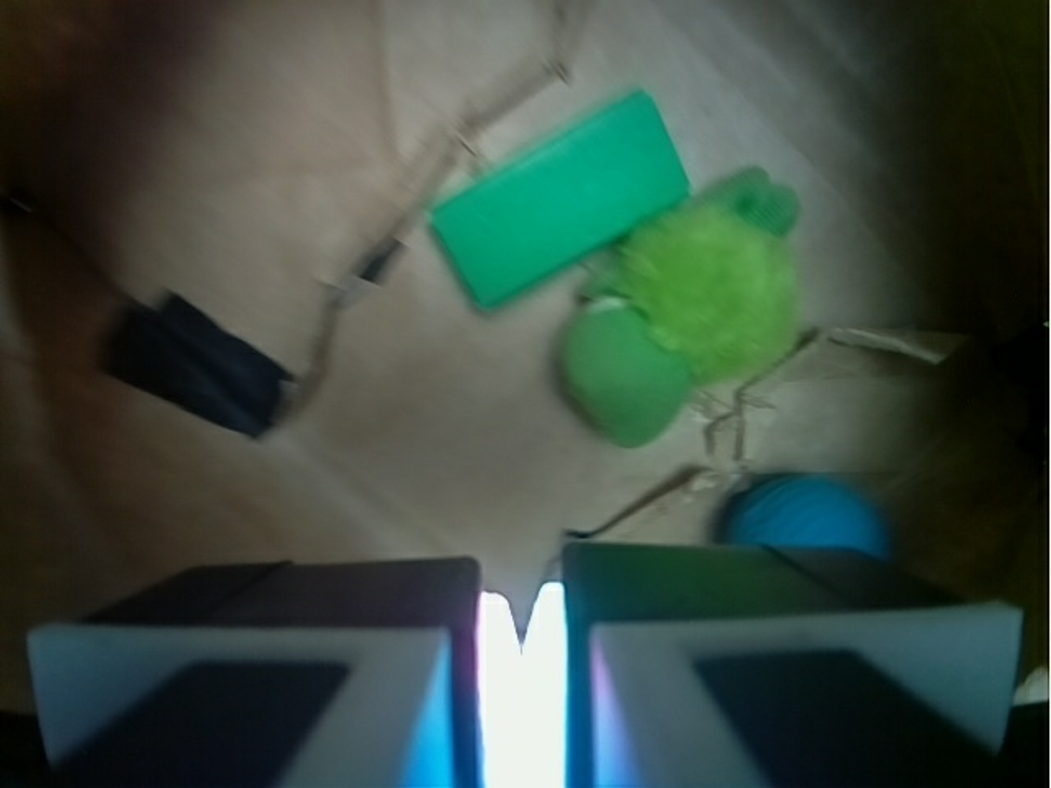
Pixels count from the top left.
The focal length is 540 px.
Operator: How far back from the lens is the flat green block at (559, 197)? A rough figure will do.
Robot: 13 cm
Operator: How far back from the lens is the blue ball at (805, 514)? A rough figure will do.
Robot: 14 cm
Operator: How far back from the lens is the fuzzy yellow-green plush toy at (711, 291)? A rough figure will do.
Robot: 12 cm
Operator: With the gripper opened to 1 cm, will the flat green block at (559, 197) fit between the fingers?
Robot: no
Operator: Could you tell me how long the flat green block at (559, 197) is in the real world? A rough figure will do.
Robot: 6 cm
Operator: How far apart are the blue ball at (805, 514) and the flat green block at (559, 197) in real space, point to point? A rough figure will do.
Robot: 11 cm
